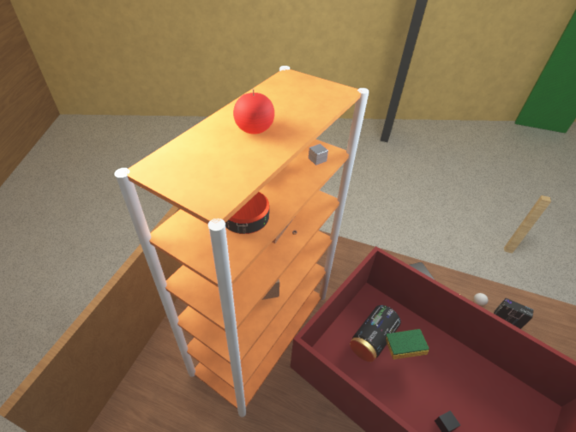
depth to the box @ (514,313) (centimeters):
112.4
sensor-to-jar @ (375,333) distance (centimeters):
103.1
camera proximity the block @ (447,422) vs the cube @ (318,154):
cube
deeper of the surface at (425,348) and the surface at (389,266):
surface at (389,266)
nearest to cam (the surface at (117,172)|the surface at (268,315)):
surface at (117,172)
